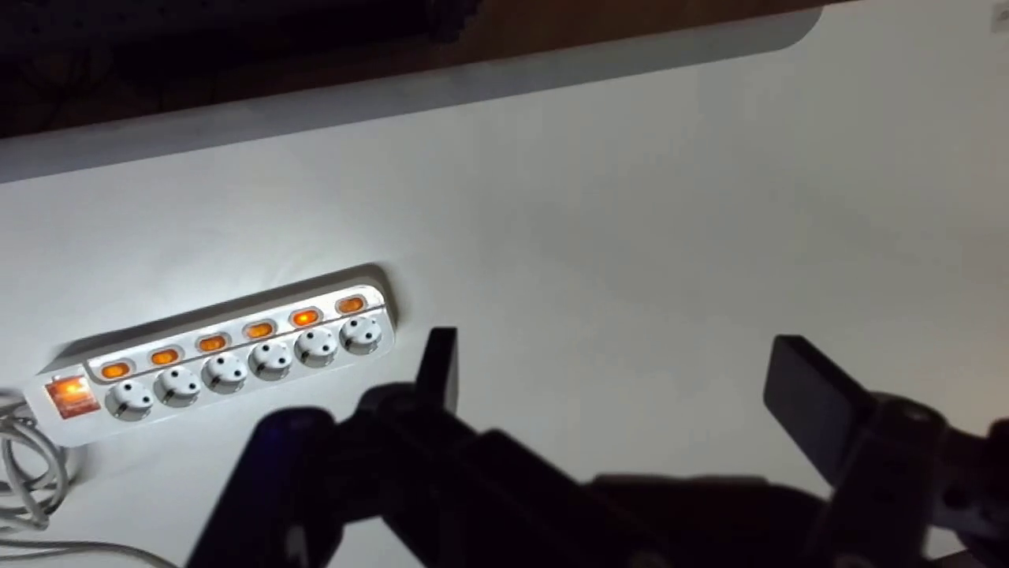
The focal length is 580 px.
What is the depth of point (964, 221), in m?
0.687
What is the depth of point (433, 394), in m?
0.124
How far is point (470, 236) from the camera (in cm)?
57.0
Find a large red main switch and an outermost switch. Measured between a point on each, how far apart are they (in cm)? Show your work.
Large red main switch: at (72, 394), depth ≈ 50.3 cm
Outermost switch: at (351, 304), depth ≈ 53.1 cm
Offset in the image plane ≈ 24.6 cm
Depth offset = 53.1 - 50.3 = 2.8 cm
Distance = √(offset in the image plane² + depth offset²) = √(24.6² + 2.8²) = 24.8 cm
